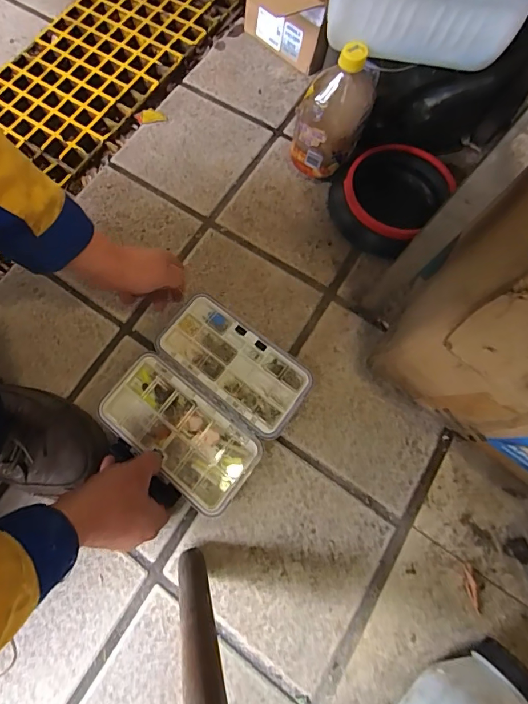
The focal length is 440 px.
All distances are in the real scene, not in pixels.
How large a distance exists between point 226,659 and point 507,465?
0.398 metres

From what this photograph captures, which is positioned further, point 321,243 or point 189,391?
point 321,243

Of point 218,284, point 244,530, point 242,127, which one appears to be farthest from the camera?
point 242,127

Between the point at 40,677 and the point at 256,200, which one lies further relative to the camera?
the point at 256,200

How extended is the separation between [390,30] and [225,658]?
73.5 centimetres

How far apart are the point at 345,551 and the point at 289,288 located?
329 millimetres

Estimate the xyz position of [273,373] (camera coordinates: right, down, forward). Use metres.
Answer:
(0.007, 0.021, 0.587)

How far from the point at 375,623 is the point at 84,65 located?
3.056 feet

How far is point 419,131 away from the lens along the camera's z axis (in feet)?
2.069

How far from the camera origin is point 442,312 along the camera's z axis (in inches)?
17.19

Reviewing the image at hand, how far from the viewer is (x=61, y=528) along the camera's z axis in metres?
0.377

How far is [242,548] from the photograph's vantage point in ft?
1.831

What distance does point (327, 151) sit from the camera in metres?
0.601

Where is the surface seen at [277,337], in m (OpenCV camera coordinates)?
(0.013, -0.027, 0.619)

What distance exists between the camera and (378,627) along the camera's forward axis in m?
0.563

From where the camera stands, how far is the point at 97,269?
1.460ft

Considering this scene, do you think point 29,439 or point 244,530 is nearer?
point 29,439

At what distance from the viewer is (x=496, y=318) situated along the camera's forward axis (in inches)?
13.77

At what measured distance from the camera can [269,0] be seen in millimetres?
626

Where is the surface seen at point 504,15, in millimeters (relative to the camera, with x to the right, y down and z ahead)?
(256, -368, 468)

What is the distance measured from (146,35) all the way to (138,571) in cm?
88.0

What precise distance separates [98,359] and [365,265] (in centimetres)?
40.3

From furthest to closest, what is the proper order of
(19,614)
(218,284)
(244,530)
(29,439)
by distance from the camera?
(218,284) > (244,530) > (29,439) > (19,614)
